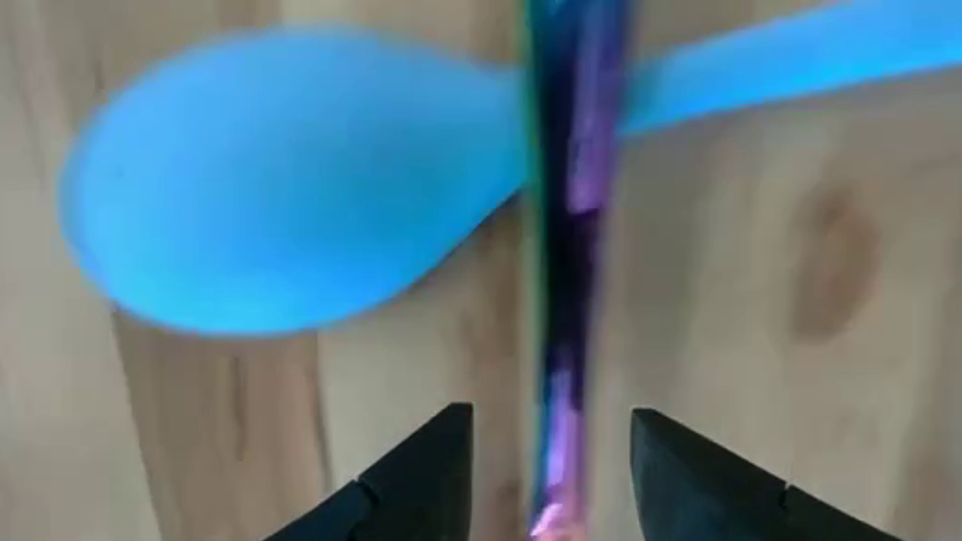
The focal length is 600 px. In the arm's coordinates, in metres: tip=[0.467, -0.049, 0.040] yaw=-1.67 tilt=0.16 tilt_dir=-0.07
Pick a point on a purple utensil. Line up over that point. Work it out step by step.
Purple utensil: pixel (565, 316)
Going straight down, the gripper lands at: (547, 410)
Gap right in the image ≈ 0.003 m
Gap up in the image ≈ 0.021 m
Image right, in the arm's axes = (cos(yaw), sin(yaw)) = (cos(-1.67), sin(-1.67)) = (-0.099, -0.995)
Image up, in the arm's axes = (-sin(yaw), cos(yaw)) = (0.995, -0.099)
Move = gap right * image right + gap up * image up = 0.003 * (-0.099, -0.995) + 0.021 * (0.995, -0.099) = (0.021, -0.005) m
Target = tip + move = (0.467, -0.049) + (0.021, -0.005) = (0.488, -0.054) m
Distance to move = sqrt(0.021^2 + (-0.005)^2) = 0.022 m
Lined up to begin with (within 0.02 m)? 0.022 >= 0.02, so no
